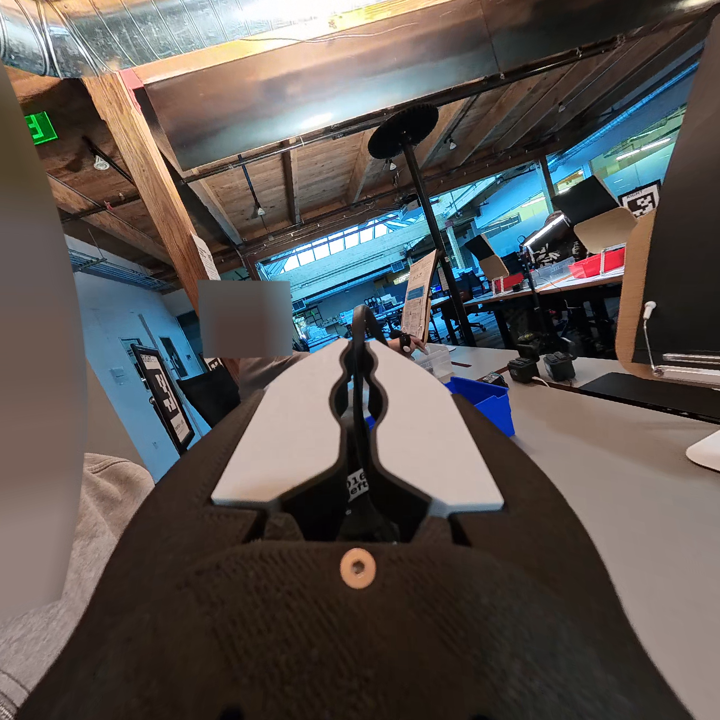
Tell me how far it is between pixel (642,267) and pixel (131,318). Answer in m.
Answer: 5.73 m.
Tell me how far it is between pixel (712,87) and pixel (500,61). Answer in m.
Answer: 2.81 m.
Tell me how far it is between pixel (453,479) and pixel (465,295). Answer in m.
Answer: 4.99 m.
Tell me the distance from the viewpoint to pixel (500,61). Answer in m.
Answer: 2.30 m.
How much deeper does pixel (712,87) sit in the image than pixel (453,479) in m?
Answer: 0.30 m.
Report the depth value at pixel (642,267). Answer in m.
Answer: 0.42 m.
